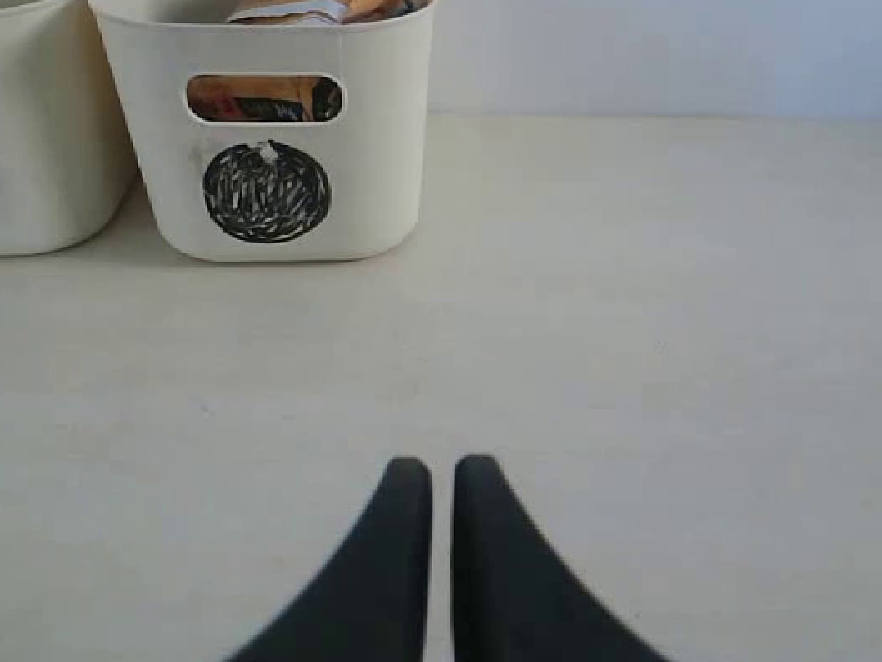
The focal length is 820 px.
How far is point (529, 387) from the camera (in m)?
0.40
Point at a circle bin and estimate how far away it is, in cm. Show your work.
Pixel: (380, 129)
Endpoints: (120, 95), (425, 95)
Size in pixels = 425 - 120 = 305 px
Physical size ≈ 15.6 cm
Distance = focal length * physical size / size in pixels = 820 * 15.6 / 305 = 41.9 cm
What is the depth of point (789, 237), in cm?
52.6
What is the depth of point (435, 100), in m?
0.67
